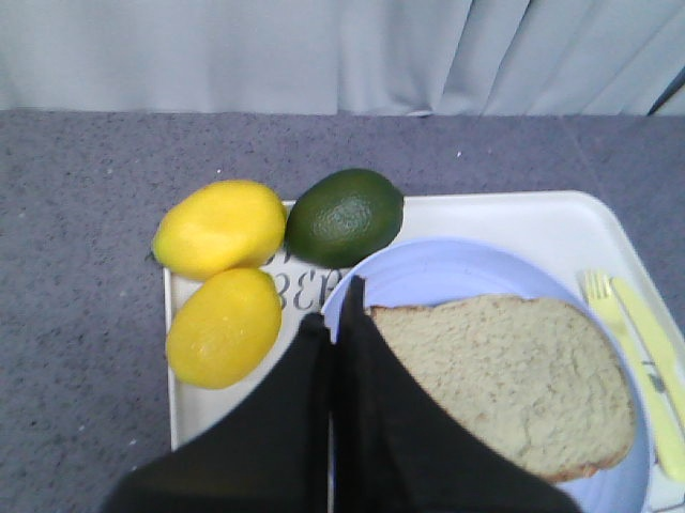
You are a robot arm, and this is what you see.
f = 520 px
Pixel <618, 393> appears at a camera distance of 12 in.
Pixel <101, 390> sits 12 in from the camera.
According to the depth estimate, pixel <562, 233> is 18 in from the camera.
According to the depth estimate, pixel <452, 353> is 12 in from the camera.
